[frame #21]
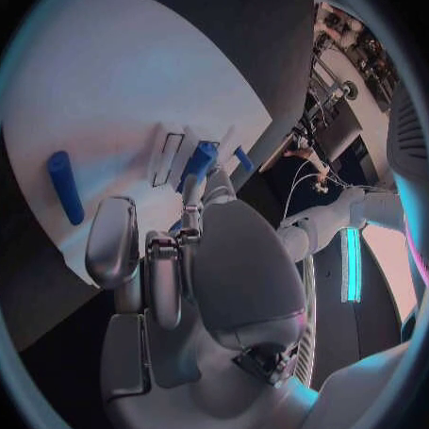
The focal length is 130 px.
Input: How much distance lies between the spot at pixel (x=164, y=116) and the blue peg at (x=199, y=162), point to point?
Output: It's about 5 centimetres.
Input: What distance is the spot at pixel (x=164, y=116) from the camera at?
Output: The depth is 9 centimetres.
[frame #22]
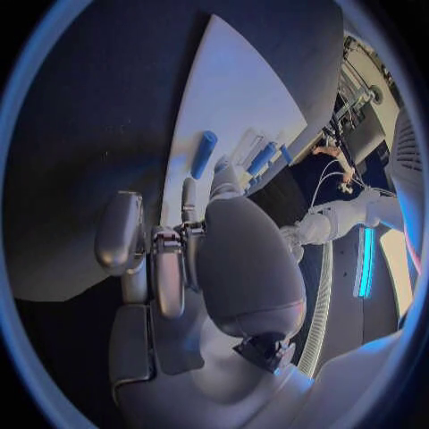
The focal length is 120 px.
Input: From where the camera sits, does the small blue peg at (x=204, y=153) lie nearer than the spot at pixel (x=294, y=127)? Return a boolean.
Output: true
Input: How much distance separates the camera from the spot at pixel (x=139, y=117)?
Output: The camera is 7 centimetres from the spot at pixel (x=139, y=117).
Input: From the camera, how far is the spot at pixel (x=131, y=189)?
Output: Depth: 11 centimetres.
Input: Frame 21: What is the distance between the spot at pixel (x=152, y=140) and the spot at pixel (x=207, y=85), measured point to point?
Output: approx 6 centimetres
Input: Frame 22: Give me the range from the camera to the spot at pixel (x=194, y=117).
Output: 9 centimetres, roughly.
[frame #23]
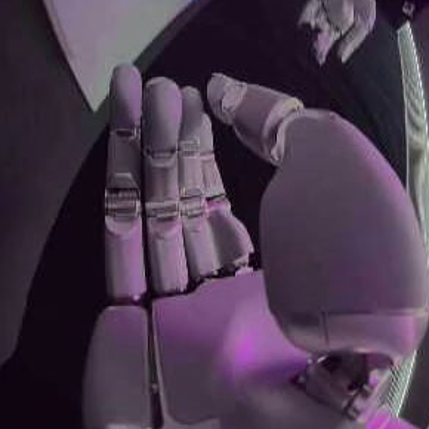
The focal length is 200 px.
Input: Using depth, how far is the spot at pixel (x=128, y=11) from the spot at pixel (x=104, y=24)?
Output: Just about 4 centimetres.
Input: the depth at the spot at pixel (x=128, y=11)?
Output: 18 centimetres from the camera.
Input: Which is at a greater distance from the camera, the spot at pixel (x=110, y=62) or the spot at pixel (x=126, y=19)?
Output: The spot at pixel (x=110, y=62).
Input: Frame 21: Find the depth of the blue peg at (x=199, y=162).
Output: Close to 12 centimetres.
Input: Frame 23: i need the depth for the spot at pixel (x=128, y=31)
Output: Close to 21 centimetres.
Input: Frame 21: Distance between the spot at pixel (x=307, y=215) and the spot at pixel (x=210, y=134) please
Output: About 35 centimetres apart.
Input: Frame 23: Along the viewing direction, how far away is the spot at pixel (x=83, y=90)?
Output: That's 21 centimetres.
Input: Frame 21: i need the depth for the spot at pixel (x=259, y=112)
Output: Somewhere near 19 centimetres.
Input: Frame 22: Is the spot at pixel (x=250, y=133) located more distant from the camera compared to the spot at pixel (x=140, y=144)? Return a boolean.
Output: true
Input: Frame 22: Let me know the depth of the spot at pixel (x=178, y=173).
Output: About 14 centimetres from the camera.
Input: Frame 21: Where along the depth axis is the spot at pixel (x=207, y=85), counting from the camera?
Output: Somewhere near 9 centimetres.
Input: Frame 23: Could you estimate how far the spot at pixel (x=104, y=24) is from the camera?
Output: I'd say 16 centimetres.
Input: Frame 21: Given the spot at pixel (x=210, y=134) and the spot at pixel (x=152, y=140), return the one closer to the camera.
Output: The spot at pixel (x=152, y=140) is the nearer one.
